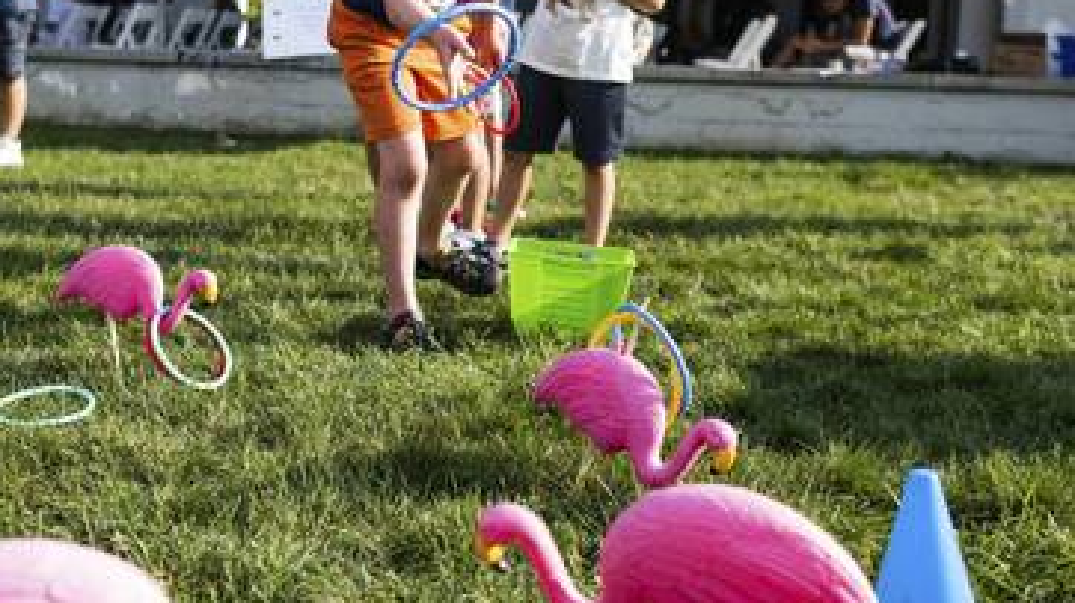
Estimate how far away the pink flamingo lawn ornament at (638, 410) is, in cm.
233.4
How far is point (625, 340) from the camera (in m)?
2.91
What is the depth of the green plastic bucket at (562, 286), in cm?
347.7
